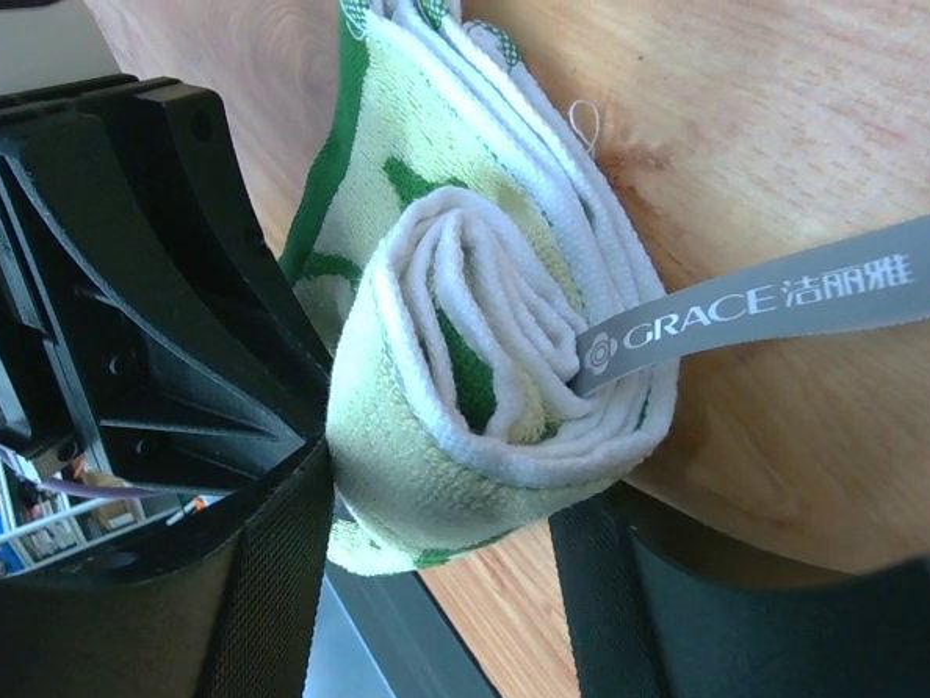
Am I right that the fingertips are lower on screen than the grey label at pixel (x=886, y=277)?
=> Yes.
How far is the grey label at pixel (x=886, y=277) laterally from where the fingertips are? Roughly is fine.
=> About 0.06 m right.
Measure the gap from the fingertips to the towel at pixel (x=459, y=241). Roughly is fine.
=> Something like 0.06 m.
